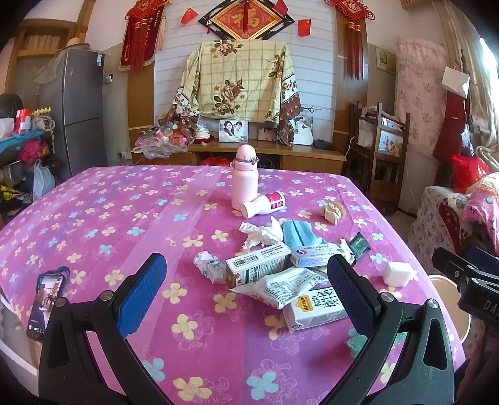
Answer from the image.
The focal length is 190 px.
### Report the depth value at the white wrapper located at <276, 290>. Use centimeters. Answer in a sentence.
The white wrapper located at <276, 290> is at a depth of 21.9 centimeters.

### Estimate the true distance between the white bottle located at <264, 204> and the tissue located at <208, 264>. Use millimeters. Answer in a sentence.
Taking depth into account, the white bottle located at <264, 204> and the tissue located at <208, 264> are 230 millimeters apart.

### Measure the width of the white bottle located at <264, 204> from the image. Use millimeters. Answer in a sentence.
For the white bottle located at <264, 204>, the width is 48 millimeters.

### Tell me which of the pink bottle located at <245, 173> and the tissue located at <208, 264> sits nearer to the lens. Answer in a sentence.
In the comparison between the pink bottle located at <245, 173> and the tissue located at <208, 264>, the closer to the camera is the tissue.

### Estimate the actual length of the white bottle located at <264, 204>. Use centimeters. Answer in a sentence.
From one end to the other, the white bottle located at <264, 204> is roughly 11.6 centimeters.

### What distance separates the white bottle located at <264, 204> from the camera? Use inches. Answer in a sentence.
The depth of the white bottle located at <264, 204> is 18.6 inches.

